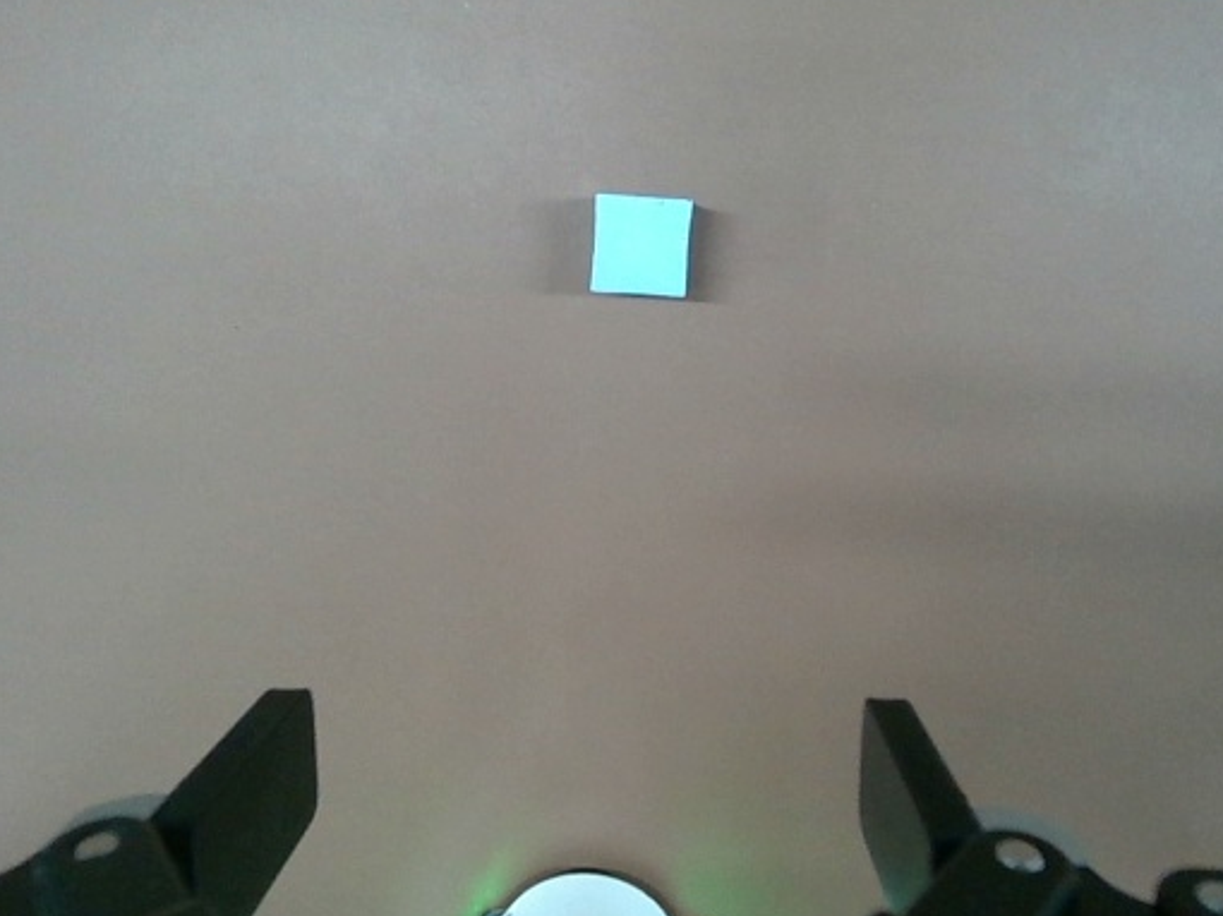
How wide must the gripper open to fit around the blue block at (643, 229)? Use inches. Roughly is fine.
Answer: 2
